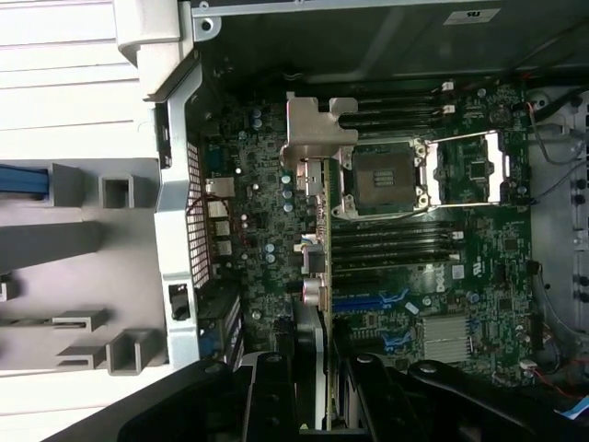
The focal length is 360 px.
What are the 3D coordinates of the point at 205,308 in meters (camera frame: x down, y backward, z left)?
(0.058, -0.252, 0.061)

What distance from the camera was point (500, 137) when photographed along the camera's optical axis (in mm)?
293

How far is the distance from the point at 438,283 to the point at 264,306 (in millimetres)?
169

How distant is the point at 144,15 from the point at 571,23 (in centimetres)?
27.5

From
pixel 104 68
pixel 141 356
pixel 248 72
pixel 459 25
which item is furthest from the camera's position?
pixel 104 68

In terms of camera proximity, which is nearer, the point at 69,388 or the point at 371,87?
the point at 371,87

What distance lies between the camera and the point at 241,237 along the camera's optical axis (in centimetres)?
31.4

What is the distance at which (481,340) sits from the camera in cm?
35.2

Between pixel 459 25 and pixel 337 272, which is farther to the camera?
pixel 337 272

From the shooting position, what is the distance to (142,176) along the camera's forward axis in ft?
1.15

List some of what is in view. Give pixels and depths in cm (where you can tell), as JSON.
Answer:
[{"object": "gpu", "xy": [329, 277]}, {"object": "socket", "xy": [382, 176], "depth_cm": 33.9}]

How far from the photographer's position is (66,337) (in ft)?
1.17

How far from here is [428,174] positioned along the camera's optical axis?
1.097ft

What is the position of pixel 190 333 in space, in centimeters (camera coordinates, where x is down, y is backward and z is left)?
(5.8, -19.5, 5.6)

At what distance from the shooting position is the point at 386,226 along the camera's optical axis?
0.34m

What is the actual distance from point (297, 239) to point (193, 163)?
114mm

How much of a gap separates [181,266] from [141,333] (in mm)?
196

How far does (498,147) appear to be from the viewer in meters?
0.29
